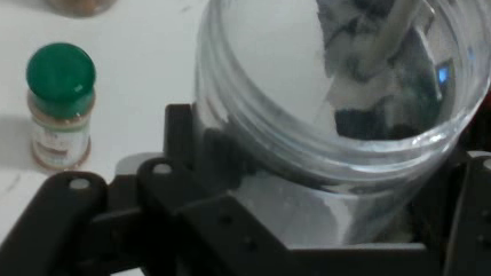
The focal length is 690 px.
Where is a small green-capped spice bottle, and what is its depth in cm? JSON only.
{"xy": [60, 73], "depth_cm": 36.1}
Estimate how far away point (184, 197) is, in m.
0.132
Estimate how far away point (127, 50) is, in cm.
49.5
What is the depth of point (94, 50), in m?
0.491
